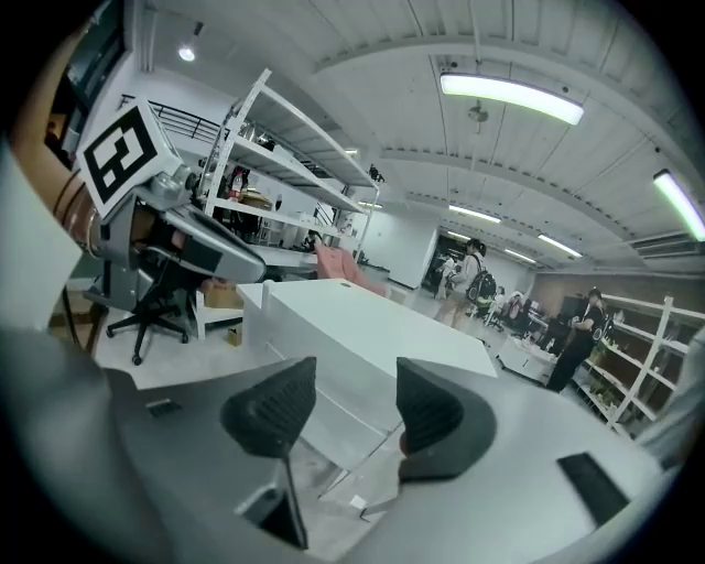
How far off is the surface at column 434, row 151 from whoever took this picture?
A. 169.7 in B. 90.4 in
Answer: B
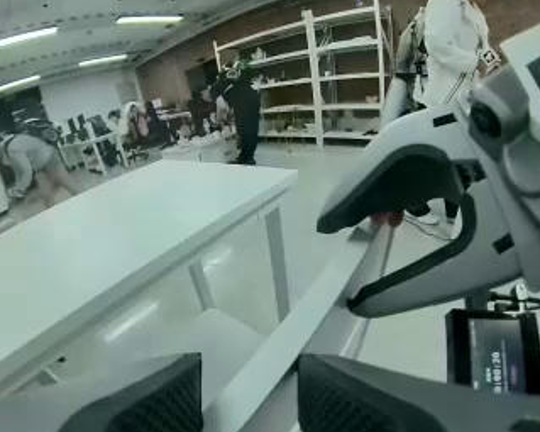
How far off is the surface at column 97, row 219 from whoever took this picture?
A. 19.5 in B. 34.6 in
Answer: A
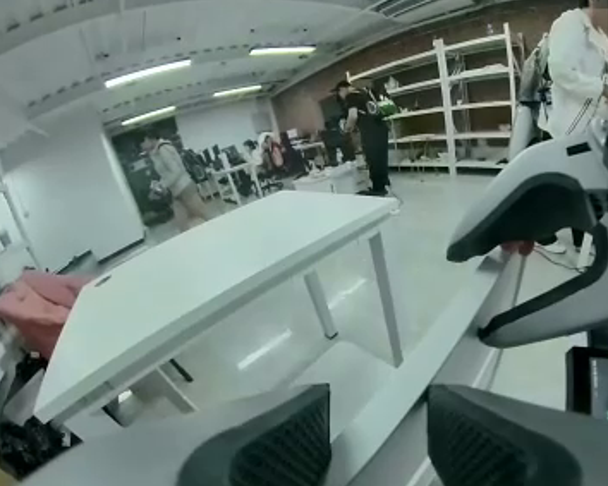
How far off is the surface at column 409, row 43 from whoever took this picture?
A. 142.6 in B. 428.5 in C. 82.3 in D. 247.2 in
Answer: A
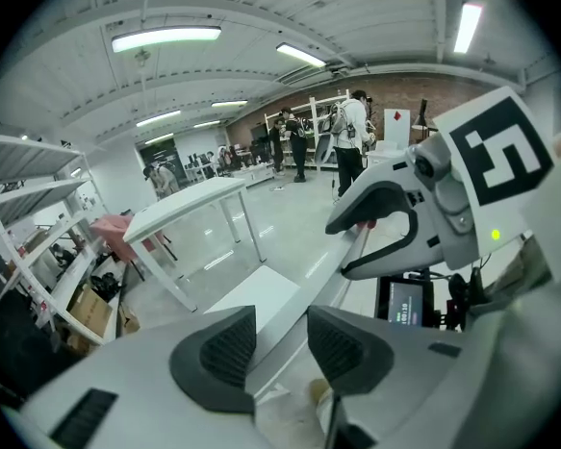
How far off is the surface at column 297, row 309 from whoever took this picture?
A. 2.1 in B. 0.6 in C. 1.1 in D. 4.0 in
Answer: D
